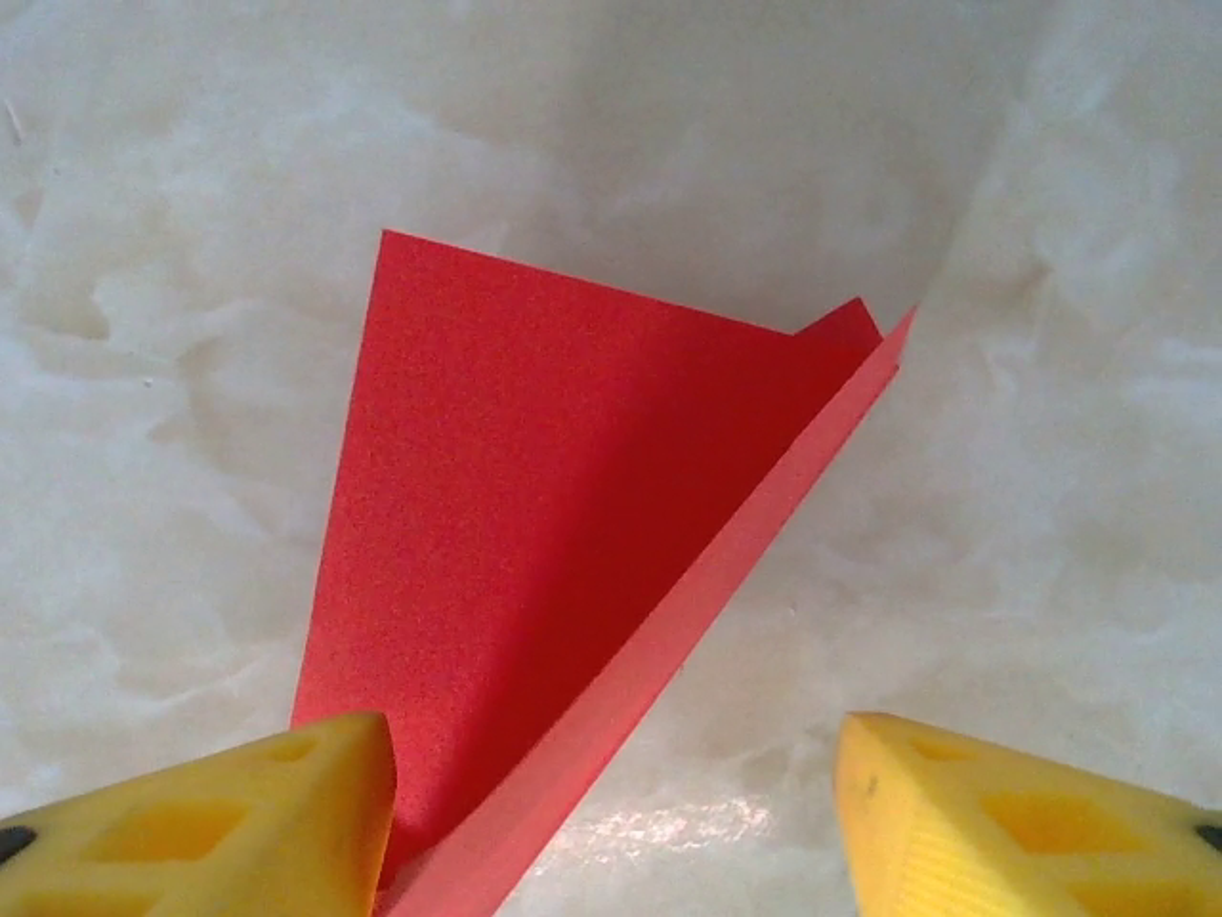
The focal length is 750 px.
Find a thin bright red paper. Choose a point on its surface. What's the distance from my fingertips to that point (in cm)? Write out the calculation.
Where the fingertips would meet: pixel (616, 750), depth ≈ 9.3 cm
Thin bright red paper: pixel (579, 457), depth ≈ 11.4 cm
Forward = object depth − fingertip depth = 11.4 − 9.3 = 2.1 cm
Right of the fingertips ≈ -0.5 cm
Down from the fingertips ≈ -3.7 cm
Distance = √(forward² + right² + down²) = √(2.1² + (-0.5)² + (-3.7)²) = 4.3 cm
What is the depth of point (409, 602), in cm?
11.6
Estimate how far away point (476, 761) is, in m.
0.12
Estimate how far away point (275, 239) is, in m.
0.12
